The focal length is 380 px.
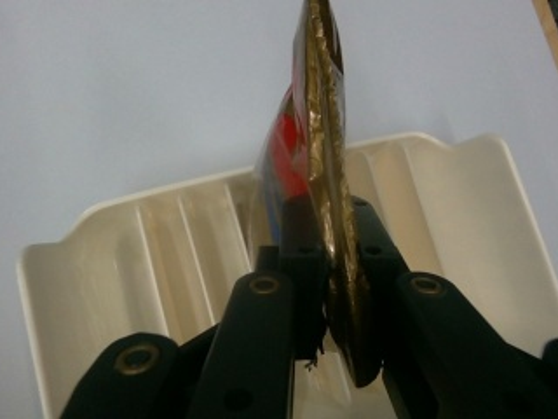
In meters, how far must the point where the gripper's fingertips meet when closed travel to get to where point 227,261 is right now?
0.142

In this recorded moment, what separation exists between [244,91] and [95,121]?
0.337 feet

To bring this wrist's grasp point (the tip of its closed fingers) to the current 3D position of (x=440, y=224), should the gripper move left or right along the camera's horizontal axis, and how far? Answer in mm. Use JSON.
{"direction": "right", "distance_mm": 90}

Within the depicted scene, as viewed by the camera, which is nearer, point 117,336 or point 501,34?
point 117,336

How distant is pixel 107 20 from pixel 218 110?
0.099 metres

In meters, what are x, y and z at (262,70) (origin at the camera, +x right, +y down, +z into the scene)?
(-0.012, -0.101, 0.277)

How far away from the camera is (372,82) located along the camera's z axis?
0.291 metres

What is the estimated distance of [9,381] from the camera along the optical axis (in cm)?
22.1

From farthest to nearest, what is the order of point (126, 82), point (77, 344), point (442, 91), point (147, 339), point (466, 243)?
1. point (442, 91)
2. point (126, 82)
3. point (466, 243)
4. point (77, 344)
5. point (147, 339)

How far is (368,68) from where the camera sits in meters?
0.292

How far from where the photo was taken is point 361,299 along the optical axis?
78 mm

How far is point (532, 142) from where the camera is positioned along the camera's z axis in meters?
0.307

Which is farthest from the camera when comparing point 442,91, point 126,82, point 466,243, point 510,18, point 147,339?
point 510,18

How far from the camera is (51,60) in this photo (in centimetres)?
25.3

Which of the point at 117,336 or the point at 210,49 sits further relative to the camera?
the point at 210,49

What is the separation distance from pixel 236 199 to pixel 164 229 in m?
0.049

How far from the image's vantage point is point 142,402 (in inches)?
2.01

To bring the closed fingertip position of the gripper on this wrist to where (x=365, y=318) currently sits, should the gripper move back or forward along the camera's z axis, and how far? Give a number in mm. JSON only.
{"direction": "back", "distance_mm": 34}

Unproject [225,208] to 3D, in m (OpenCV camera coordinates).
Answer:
(-0.035, -0.001, 0.249)

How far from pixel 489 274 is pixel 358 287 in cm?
17.2

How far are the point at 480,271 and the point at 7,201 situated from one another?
289 mm

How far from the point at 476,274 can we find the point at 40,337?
0.730ft

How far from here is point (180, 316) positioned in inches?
9.24

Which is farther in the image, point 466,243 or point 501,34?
point 501,34

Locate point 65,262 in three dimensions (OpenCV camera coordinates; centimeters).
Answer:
(-10.4, 2.6, 18.6)

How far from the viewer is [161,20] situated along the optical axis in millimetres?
270

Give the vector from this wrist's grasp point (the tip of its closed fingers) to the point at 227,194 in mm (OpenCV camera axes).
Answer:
(-44, -16, 132)
